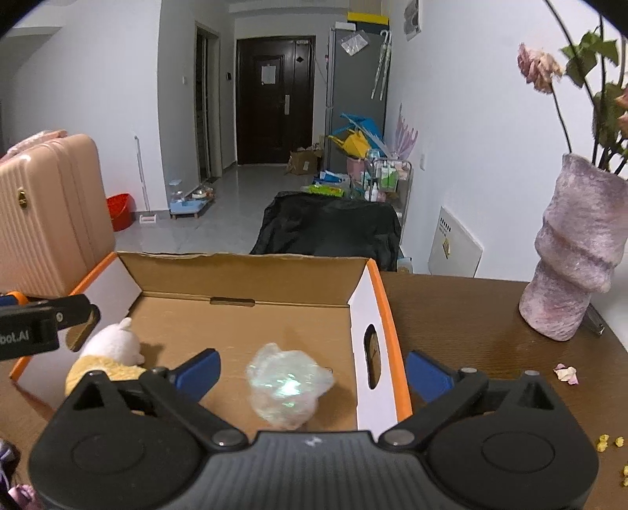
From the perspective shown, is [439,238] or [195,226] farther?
[195,226]

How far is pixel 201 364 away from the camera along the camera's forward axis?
0.111 metres

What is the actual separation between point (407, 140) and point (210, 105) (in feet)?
9.147

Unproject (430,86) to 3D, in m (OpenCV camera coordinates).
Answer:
(0.641, -1.091, 1.257)

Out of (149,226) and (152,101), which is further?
(149,226)

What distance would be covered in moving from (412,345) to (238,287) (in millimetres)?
215

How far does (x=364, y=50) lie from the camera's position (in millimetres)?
2014

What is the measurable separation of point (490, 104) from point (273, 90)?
3917 mm

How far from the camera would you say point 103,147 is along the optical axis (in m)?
2.041

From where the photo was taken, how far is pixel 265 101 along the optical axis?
3.777 meters

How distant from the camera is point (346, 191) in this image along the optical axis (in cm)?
246.2

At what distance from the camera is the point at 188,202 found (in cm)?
255.2

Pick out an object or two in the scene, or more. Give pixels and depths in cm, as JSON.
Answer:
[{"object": "crinkled plastic ball", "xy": [289, 384], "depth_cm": 20.4}, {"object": "cardboard box", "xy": [243, 274], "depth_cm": 33.7}]

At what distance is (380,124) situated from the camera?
96.20 inches

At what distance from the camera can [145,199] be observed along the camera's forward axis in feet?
7.882

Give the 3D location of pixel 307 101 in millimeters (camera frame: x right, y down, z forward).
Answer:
(-115, -2741, 3798)

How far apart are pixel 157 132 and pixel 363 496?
2.794 meters

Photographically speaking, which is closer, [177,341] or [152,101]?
[177,341]
